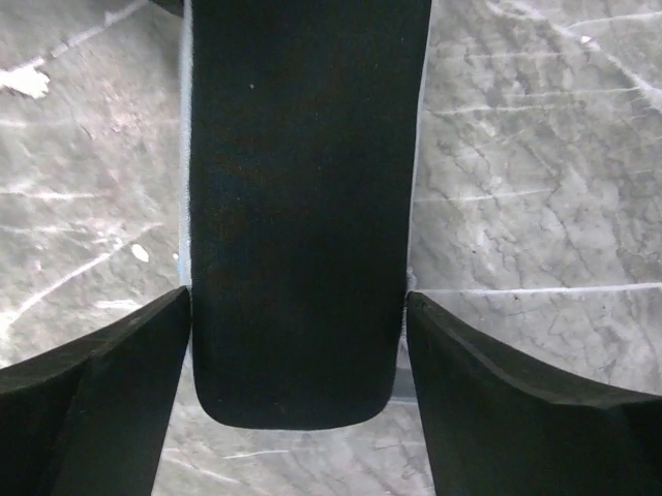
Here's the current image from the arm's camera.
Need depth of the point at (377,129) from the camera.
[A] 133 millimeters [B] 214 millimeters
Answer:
[A] 133 millimeters
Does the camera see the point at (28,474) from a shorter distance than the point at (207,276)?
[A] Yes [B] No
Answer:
[A] Yes
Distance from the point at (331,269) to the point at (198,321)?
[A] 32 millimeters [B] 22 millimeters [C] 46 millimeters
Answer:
[C] 46 millimeters
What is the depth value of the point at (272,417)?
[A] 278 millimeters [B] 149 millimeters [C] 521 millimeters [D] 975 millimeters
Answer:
[B] 149 millimeters
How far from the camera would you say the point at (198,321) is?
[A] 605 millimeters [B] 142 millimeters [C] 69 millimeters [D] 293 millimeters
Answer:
[B] 142 millimeters
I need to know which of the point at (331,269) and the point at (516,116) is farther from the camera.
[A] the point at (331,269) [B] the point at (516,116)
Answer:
[B] the point at (516,116)
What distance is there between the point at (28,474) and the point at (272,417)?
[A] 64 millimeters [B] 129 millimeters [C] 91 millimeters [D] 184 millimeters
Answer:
[C] 91 millimeters
